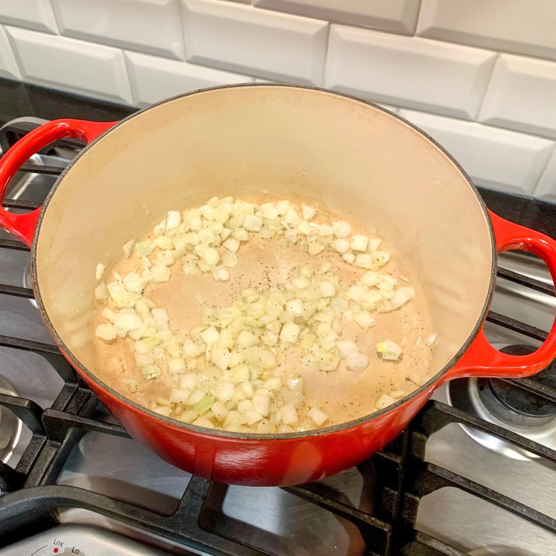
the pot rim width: 255 millimeters.
